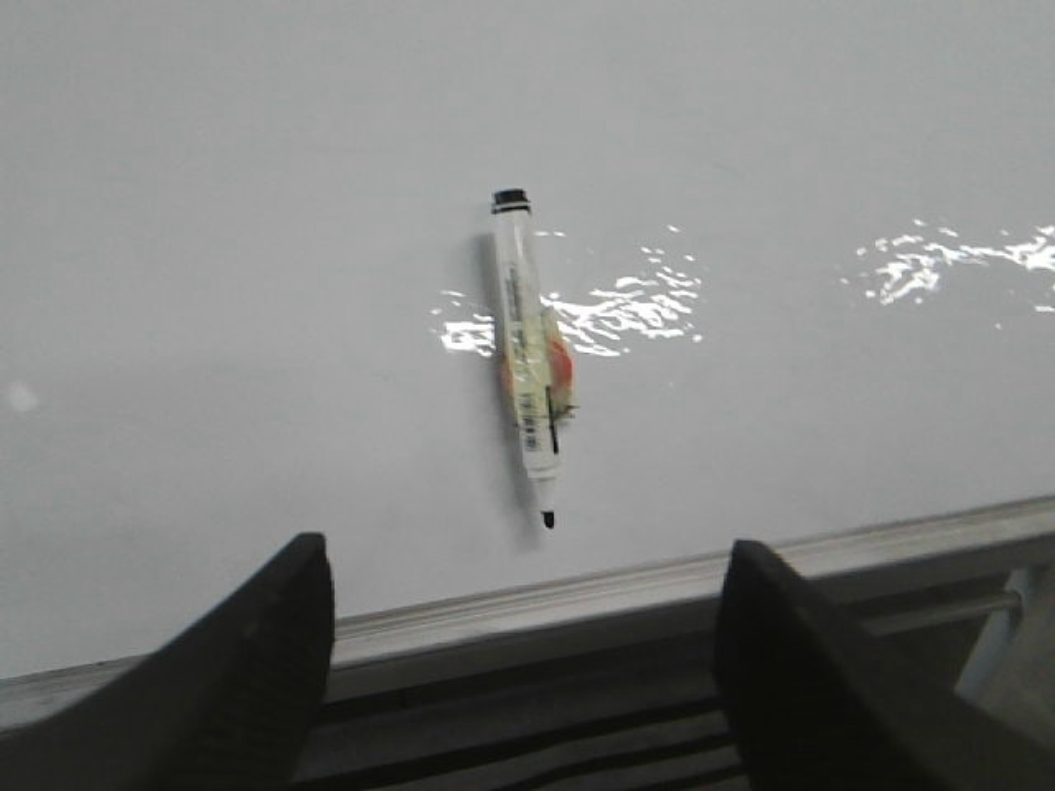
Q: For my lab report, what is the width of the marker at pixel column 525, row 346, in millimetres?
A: 17 millimetres
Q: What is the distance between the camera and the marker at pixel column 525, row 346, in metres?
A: 0.315 metres
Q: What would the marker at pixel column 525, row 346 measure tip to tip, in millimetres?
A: 133 millimetres
